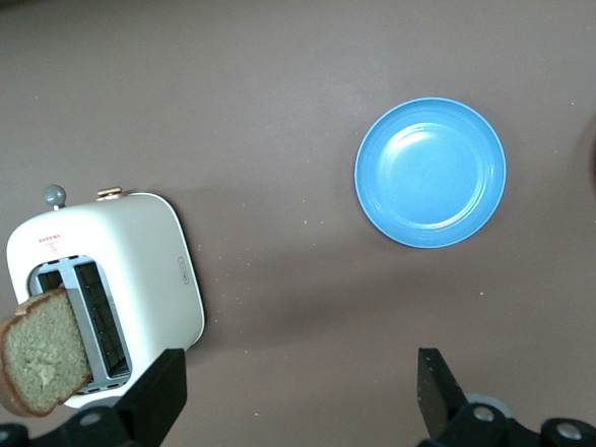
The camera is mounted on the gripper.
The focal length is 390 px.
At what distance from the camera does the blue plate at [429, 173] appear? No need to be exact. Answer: roughly 53 cm
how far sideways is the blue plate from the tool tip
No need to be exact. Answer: 15 cm right
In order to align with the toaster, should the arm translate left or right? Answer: left
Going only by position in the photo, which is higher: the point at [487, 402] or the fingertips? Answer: the fingertips
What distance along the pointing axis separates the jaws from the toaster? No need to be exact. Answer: roughly 25 cm
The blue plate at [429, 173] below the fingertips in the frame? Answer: no
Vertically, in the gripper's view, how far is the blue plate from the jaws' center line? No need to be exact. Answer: 8 cm up
